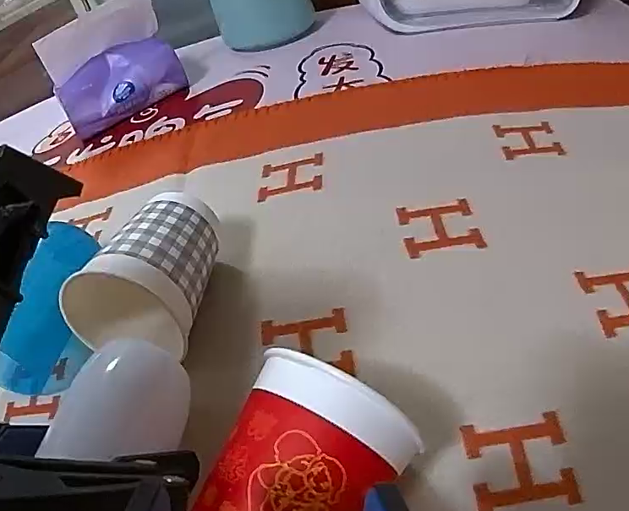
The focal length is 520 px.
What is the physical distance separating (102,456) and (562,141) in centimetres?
34.5

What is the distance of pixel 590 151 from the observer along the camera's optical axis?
1.060ft

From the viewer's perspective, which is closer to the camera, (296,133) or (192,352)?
(192,352)

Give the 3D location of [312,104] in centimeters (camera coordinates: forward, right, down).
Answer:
(43.5, 0.0, -13.2)

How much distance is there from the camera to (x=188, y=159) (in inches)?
16.45

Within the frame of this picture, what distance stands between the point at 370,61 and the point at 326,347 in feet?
1.090

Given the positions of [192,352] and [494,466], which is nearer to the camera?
[494,466]

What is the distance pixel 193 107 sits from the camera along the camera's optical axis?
0.495 m

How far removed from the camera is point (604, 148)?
0.324m

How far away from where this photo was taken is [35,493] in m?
0.097

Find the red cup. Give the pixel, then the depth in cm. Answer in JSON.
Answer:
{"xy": [295, 476], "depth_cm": 15.0}

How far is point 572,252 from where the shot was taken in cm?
26.4

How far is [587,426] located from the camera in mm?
194

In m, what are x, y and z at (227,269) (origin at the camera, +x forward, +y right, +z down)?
(0.310, -0.052, 0.008)

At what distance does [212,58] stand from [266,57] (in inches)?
3.18

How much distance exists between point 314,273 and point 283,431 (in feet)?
0.467

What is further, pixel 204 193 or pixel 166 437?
pixel 204 193

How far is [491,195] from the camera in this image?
0.309 meters
